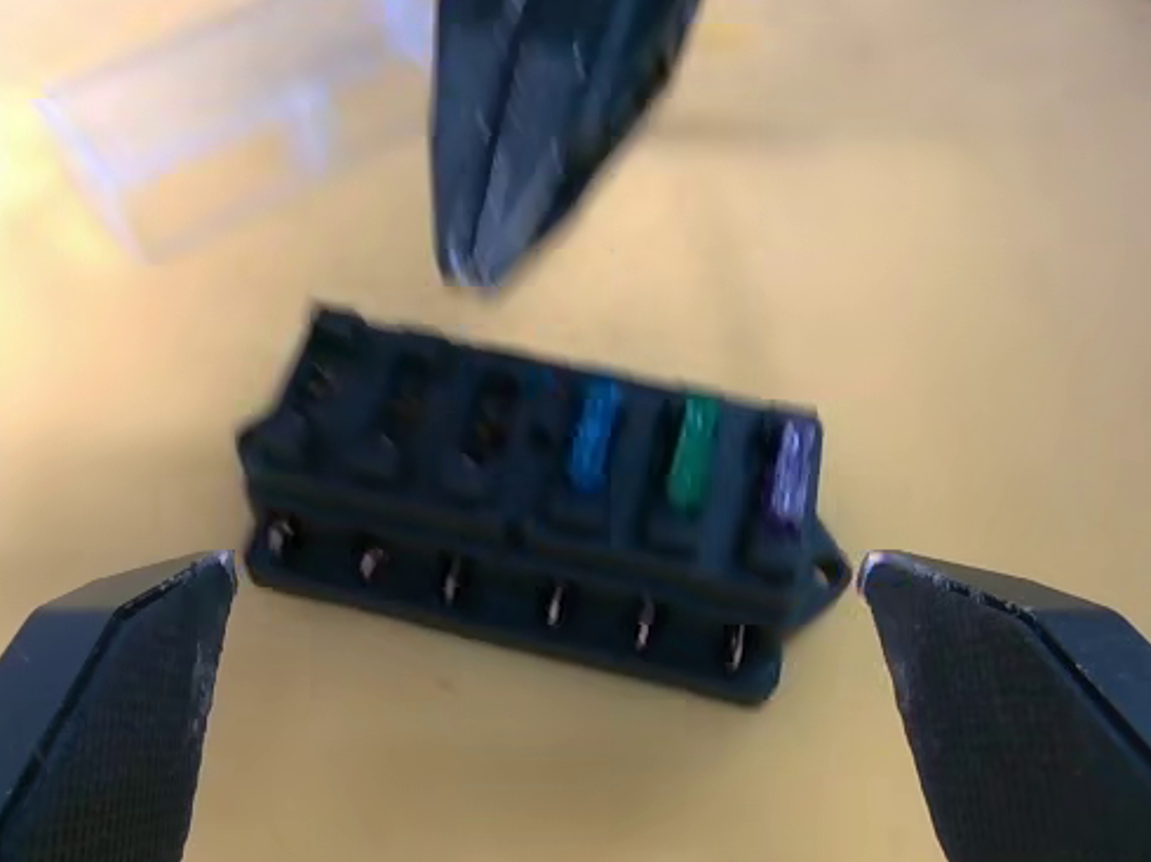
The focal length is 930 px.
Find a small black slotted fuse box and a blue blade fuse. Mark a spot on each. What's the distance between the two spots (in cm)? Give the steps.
Small black slotted fuse box: pixel (609, 522), depth ≈ 14.4 cm
Blue blade fuse: pixel (604, 395), depth ≈ 15.2 cm
Difference in the image plane ≈ 2.1 cm
Depth difference = 15.2 - 14.4 = 0.8 cm
Straight-line distance = sqrt(difference in the image plane^2 + depth difference^2) = sqrt(2.1^2 + 0.8^2) = 2.2 cm
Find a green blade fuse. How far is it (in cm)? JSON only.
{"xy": [687, 487], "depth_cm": 14.2}
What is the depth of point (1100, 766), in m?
0.07
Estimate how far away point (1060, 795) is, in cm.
6.9
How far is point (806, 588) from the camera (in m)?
0.14
